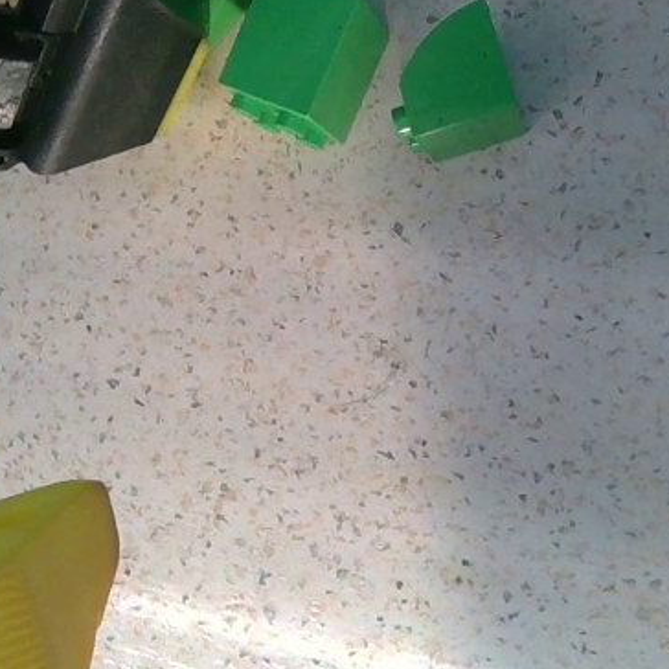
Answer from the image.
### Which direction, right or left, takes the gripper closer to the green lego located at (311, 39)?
left

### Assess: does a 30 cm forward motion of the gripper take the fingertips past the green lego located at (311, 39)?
yep

